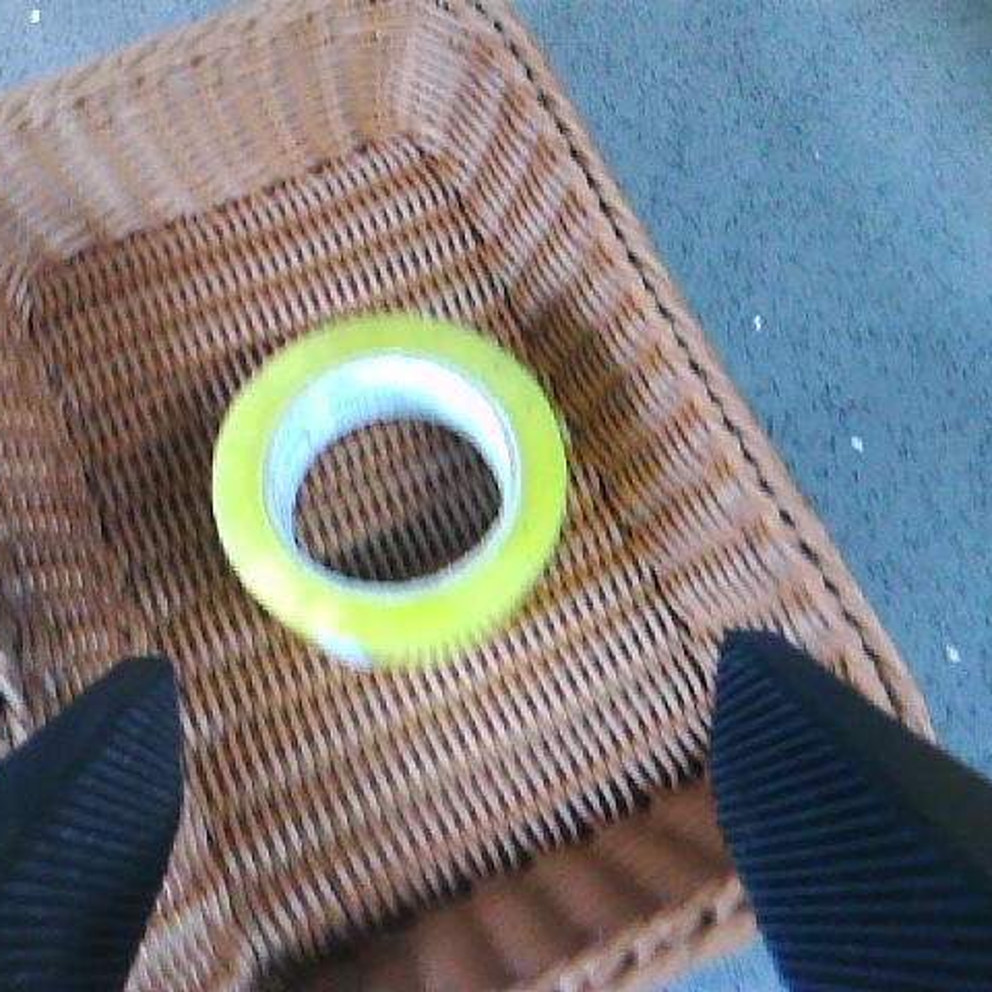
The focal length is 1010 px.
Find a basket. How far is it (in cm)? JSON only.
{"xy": [87, 253], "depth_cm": 39.1}
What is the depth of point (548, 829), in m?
0.323
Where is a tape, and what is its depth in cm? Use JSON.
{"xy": [368, 370], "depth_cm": 33.2}
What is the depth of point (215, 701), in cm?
33.8
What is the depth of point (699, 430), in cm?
31.6
